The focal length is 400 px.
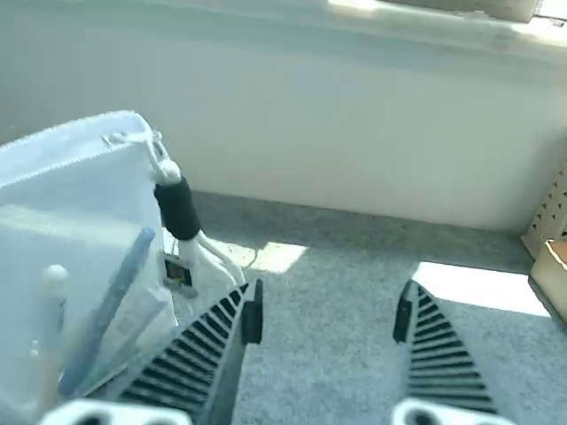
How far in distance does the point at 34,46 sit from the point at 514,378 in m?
0.625

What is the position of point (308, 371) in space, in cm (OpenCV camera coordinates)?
(1.3, 13.3, 33.6)

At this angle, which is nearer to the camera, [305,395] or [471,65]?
[305,395]

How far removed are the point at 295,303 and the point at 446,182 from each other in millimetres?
274

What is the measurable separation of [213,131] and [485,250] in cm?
38.6

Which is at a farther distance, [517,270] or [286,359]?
[517,270]

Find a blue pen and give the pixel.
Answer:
[111, 305]

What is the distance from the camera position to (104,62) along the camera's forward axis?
1.578 ft

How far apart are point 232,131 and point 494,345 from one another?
381 millimetres

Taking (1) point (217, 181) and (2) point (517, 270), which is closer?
(2) point (517, 270)

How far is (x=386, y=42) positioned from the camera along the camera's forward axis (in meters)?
0.446

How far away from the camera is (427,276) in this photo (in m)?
0.462

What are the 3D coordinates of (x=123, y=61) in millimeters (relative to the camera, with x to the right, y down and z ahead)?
(-203, -181, 478)

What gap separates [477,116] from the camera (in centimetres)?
48.3

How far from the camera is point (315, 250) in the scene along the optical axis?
481mm

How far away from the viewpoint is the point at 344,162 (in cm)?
52.8

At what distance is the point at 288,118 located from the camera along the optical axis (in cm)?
50.1

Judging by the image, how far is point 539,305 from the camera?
44.0 cm

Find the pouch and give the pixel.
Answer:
(74, 221)
